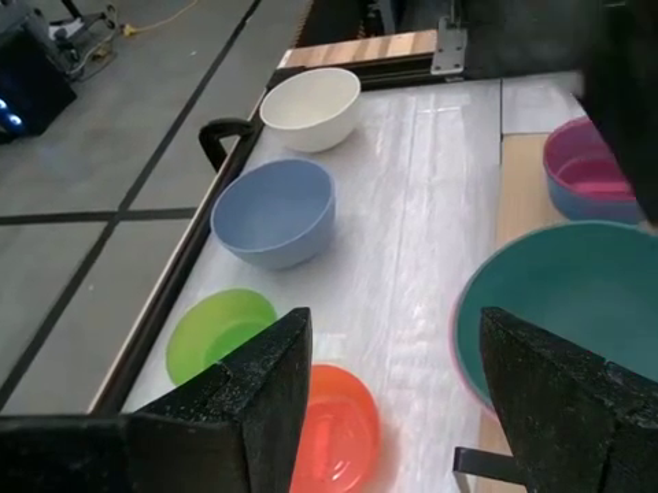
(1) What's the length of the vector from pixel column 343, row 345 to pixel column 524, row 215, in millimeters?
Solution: 218mm
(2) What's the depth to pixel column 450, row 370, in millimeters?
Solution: 392mm
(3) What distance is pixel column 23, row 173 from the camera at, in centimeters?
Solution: 232.3cm
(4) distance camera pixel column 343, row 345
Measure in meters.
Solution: 0.440m
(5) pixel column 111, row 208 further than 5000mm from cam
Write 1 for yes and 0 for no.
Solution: 0
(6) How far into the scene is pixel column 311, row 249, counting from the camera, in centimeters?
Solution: 48.4cm
